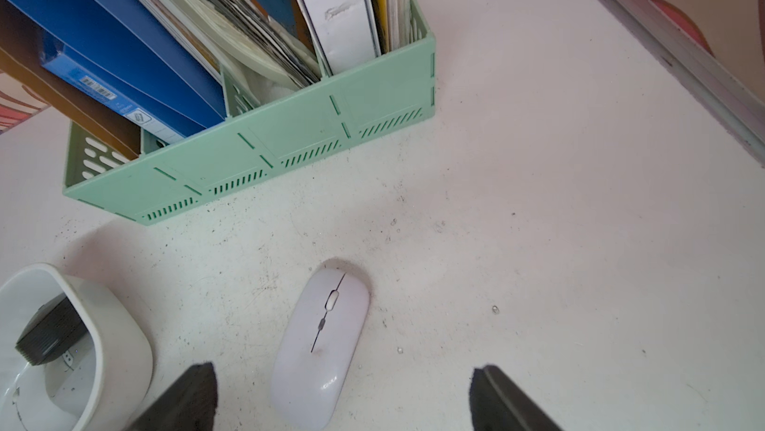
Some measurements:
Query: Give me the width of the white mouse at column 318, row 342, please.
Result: 5.6 centimeters.
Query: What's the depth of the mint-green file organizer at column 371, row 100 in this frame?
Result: 26.3 centimeters.
